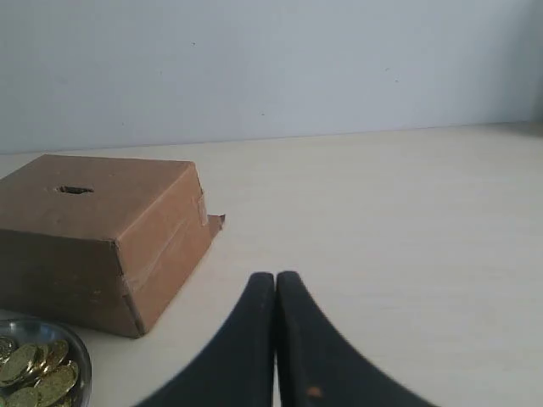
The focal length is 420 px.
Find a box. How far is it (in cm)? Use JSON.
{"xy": [102, 245], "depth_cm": 31.1}
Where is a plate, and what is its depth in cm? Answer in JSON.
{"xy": [75, 347], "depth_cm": 33.8}
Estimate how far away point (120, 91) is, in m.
0.700
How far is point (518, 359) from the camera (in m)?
0.302
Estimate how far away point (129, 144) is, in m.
0.755
